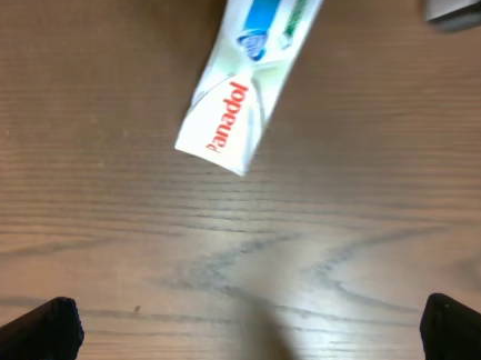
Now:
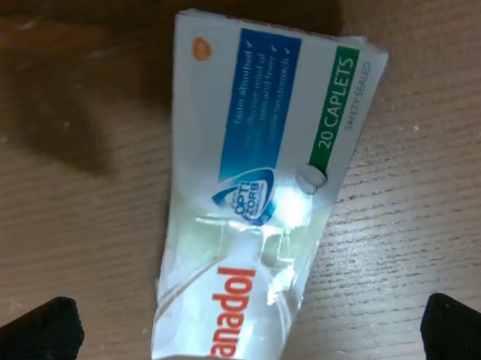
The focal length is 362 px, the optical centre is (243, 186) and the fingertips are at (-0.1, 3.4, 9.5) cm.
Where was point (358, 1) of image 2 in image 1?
out of view
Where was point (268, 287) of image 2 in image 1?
[252, 101]
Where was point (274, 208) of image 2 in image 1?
[264, 52]
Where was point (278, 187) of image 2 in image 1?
[268, 41]
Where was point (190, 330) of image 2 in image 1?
[205, 121]
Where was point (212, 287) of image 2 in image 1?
[224, 93]
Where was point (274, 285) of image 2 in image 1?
[256, 101]
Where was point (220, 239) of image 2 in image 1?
[235, 63]
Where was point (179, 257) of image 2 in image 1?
[212, 70]
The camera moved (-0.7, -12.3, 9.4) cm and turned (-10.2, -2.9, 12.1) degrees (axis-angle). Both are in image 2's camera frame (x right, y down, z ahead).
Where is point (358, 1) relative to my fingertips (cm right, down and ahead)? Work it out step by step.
Match in image 1: out of view, so can't triangulate
Estimated depth ≈ 10.8 cm
Right of the camera = (x - centre x) · depth / focal length = (358 - 243) · 10.8 / 362 = 3.4 cm
Down from the camera = (y - centre y) · depth / focal length = (1 - 186) · 10.8 / 362 = -5.5 cm
From the fingertips = (right, down, depth) - fingertips = (3.4, -5.5, 10.8) - (-0.1, 3.4, 9.5) = (3.5, -8.9, 1.3) cm
Between the fingers? no
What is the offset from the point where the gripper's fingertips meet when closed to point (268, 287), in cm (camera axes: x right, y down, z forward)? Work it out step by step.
Match in image 1: (252, 101)
Lens distortion: small
With the camera's turn undone = (252, 101) rotated by (10.2, 2.9, -12.1) degrees = (245, 28)
Disparity in y = 28 - 287 = -259 px
Pixels from centre = 28 - 186 = -158 px
Depth = (focal length · move down - pixels from centre · move ahead) / disparity = (362 · (-12.3) - (-158) · 9.4) / (-259) = (-4452.6 - (-1485.2)) / (-259) = -2967.4 / (-259) = 11.5 cm
Right of the camera = (x - centre x) · depth / focal length = (268 - 243) · 11.5 / 362 = 0.8 cm
Down from the camera = (y - centre y) · depth / focal length = (287 - 186) · 11.5 / 362 = 3.2 cm
From the fingertips = (right, down, depth) - fingertips = (0.8, 3.2, 11.5) - (-0.1, 3.4, 9.5) = (0.9, -0.2, 2.0) cm
Between the fingers? no
